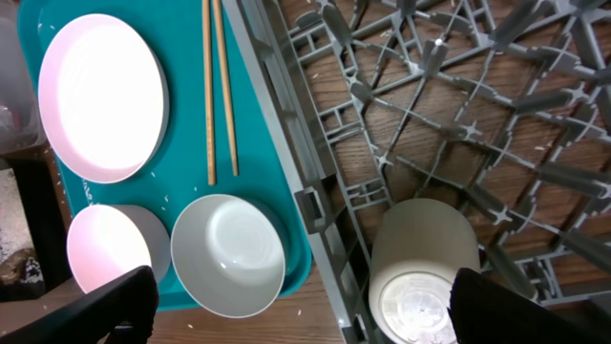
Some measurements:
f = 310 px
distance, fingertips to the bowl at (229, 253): 257 mm
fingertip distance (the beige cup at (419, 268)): 89 mm
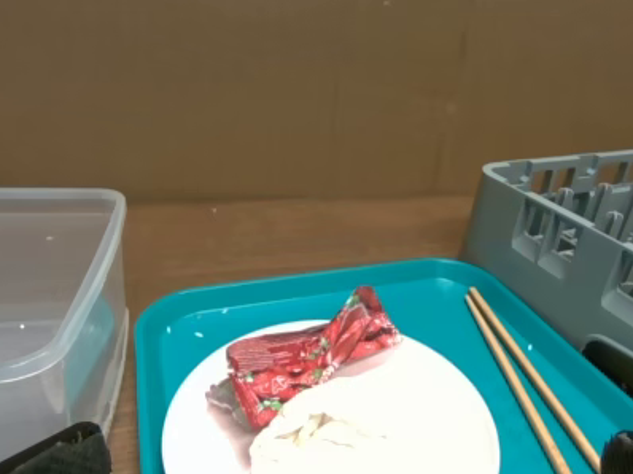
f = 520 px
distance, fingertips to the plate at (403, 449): 220 mm
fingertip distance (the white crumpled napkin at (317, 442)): 182 mm
